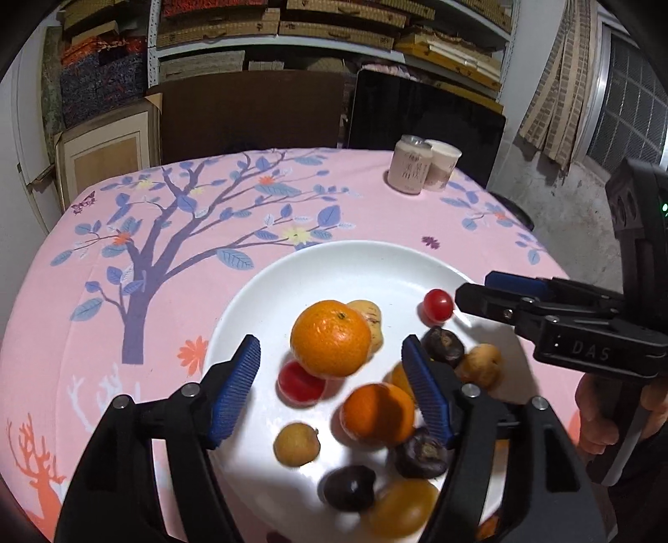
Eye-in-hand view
what depth is the white plate seen at x=359, y=267 at
In centimeters, please.
=> 23.8 cm
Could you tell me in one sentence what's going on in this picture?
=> Black gripper jaws reach over a plate of assorted fruit on a table with a tree-patterned cloth, while a hand holds another gripper-like device at the right.
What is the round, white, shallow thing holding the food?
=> A plate
Tell which is farther away: the surface at x=525, y=173 or the red tomato seen at x=301, y=381.
=> the surface at x=525, y=173
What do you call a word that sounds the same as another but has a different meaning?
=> A homophone
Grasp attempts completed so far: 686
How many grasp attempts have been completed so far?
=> So far, 686 grasp attempts have been completed.
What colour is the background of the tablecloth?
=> Pink
